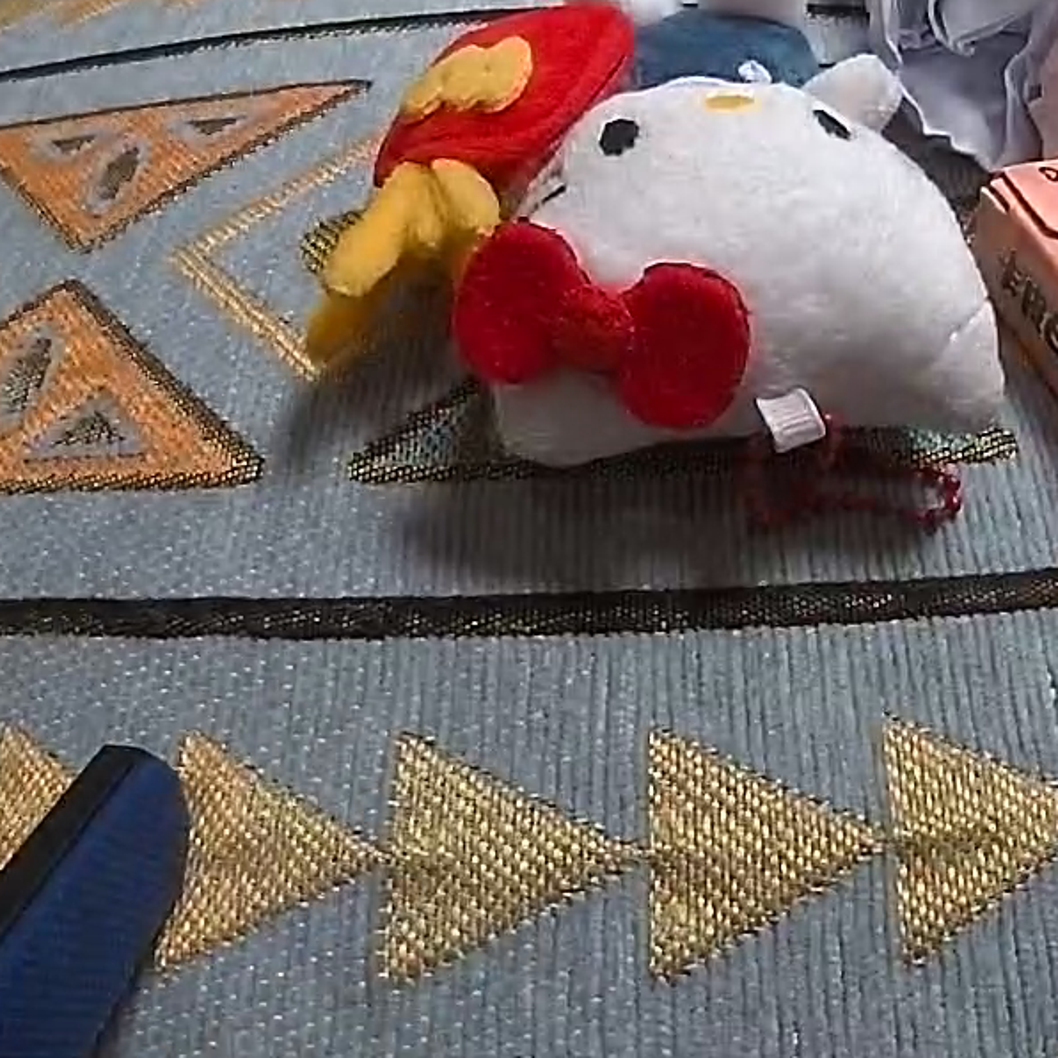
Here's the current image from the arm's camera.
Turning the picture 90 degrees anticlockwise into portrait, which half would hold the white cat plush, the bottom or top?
Top
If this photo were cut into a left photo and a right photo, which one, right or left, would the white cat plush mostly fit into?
Right
